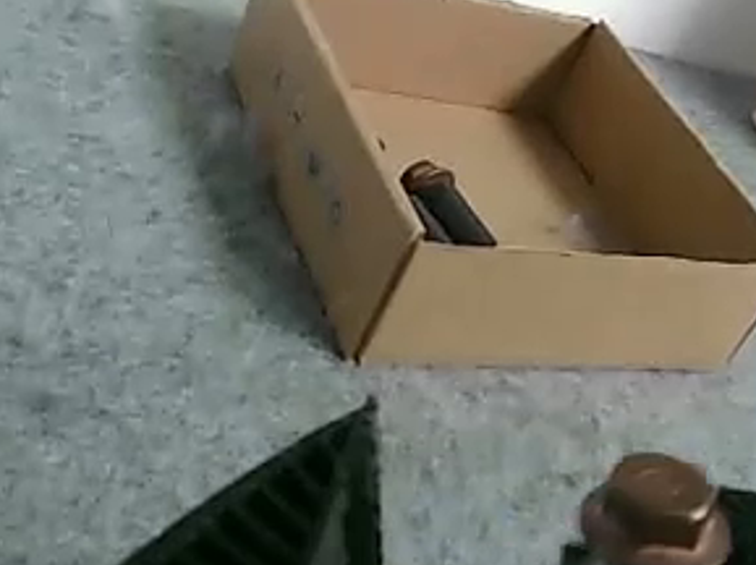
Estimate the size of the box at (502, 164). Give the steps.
Real size ~ 16.4 cm
Endpoints: (263, 154), (731, 175)
Size in pixels = sqrt((731 - 263)**2 + (175 - 154)**2) = 468 px
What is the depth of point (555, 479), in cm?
33.7
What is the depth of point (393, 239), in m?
0.320
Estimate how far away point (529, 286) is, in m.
0.342
